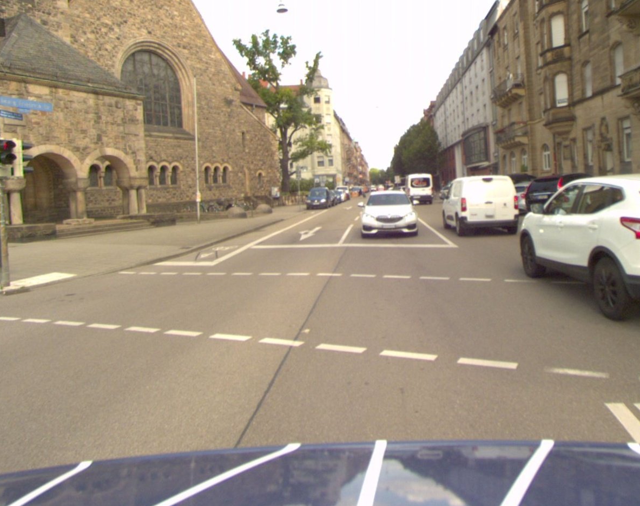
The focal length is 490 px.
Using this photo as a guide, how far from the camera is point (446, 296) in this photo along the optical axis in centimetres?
738

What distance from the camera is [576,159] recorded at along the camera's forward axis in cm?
2786

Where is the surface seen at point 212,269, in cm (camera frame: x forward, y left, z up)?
(1258, 253, -36)

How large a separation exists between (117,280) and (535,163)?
3118 cm

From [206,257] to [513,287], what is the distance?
9.82 m

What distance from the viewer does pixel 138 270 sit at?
530 inches

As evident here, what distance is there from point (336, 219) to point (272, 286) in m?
17.5

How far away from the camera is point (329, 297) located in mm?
7952

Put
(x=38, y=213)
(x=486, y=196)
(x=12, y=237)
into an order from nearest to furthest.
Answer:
1. (x=486, y=196)
2. (x=12, y=237)
3. (x=38, y=213)

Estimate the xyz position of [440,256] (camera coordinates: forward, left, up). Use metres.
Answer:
(11.54, -2.92, -0.07)

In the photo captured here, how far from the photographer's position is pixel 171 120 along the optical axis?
123 ft

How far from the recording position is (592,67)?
2437 centimetres

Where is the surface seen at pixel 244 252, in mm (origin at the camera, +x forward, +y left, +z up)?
(15462, 2178, 71)

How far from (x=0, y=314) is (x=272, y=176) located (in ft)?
131

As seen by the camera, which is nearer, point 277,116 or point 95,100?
point 95,100

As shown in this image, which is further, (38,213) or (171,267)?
(38,213)

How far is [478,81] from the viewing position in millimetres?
53225

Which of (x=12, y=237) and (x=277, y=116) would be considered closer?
(x=12, y=237)

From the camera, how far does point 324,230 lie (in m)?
20.2

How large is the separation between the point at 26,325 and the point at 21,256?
10368 millimetres

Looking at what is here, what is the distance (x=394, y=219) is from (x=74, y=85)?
55.3 feet

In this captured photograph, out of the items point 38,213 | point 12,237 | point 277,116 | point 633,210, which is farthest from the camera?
point 277,116

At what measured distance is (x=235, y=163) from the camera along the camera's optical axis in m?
42.5
